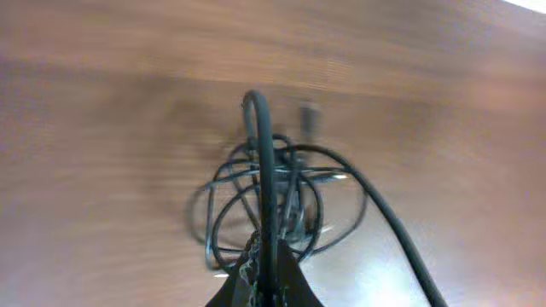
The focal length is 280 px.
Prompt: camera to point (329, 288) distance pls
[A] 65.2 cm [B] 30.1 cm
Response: B

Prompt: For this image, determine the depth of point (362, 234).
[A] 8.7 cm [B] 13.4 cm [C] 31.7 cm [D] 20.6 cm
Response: C

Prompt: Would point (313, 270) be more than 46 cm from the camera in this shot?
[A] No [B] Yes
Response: A

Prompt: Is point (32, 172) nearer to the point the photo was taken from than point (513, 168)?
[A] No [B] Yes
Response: B

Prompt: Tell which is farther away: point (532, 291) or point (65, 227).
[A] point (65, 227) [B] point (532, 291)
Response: B

